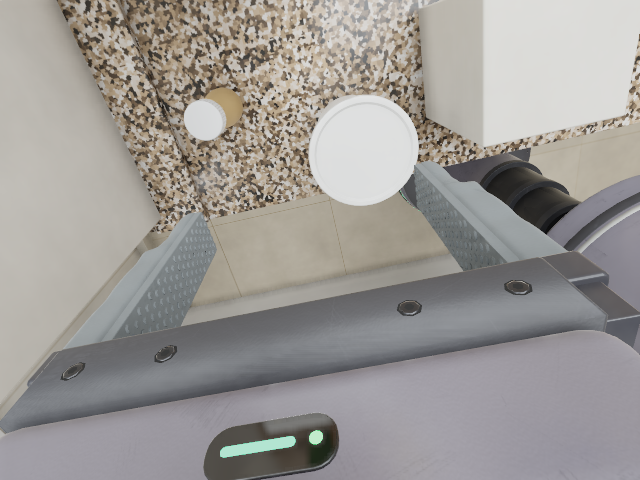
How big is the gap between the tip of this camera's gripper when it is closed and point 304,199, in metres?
1.249

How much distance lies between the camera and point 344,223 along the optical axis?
148.2 centimetres

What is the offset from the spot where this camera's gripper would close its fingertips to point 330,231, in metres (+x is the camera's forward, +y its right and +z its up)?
(1.312, 0.050, 0.020)

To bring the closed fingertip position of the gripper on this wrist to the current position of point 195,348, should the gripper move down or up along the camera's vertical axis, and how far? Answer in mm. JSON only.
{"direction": "down", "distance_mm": 38}

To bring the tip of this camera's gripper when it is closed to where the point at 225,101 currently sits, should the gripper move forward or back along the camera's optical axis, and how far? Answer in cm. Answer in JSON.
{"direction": "forward", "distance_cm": 16.2}

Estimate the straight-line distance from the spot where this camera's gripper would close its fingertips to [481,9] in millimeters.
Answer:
189

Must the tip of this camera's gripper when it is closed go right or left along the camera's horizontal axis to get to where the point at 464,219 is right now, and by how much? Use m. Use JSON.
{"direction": "right", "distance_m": 0.054}

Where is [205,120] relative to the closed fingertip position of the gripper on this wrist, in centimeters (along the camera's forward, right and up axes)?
(12.4, -9.6, 8.9)

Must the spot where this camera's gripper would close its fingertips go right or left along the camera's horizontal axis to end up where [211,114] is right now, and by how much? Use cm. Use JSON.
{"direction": "left", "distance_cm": 9.0}

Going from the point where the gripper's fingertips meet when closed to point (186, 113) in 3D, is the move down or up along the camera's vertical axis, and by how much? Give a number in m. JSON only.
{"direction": "up", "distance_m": 0.094}

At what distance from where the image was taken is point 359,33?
0.369 metres

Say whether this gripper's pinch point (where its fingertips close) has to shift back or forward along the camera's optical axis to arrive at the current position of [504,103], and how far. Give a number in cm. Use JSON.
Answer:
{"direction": "forward", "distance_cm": 8.0}

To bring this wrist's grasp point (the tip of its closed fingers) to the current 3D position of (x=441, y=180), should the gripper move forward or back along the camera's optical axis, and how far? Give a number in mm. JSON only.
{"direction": "back", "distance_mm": 37}

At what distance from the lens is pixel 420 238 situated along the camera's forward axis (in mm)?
1531

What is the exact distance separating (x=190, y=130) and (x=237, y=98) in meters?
0.090

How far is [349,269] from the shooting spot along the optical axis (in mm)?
1592

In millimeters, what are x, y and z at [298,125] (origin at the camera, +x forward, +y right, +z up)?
(410, -25, 134)

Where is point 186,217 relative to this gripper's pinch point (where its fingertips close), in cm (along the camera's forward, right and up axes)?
(-0.7, -6.3, -0.5)

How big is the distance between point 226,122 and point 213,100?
2.1cm
